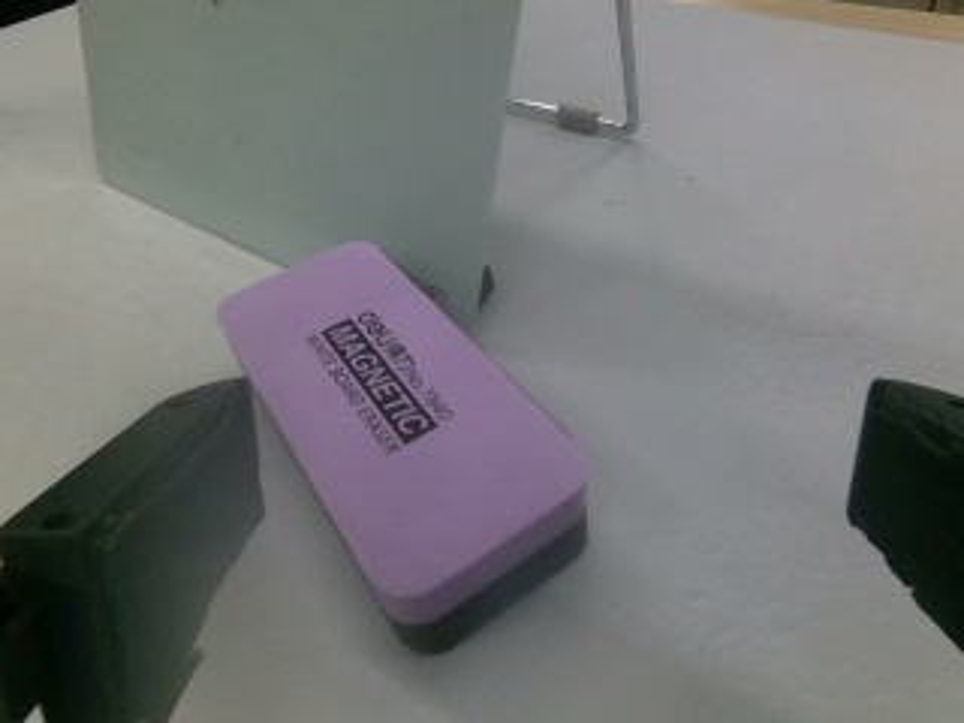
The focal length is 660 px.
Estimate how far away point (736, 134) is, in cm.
28.0
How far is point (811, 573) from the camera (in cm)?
14.5
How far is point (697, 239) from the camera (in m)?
0.231
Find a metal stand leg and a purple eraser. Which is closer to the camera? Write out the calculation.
Metal stand leg: pixel (567, 115), depth ≈ 29.2 cm
Purple eraser: pixel (444, 465), depth ≈ 13.8 cm
Depths: 13.8 < 29.2
Closer to the camera: purple eraser
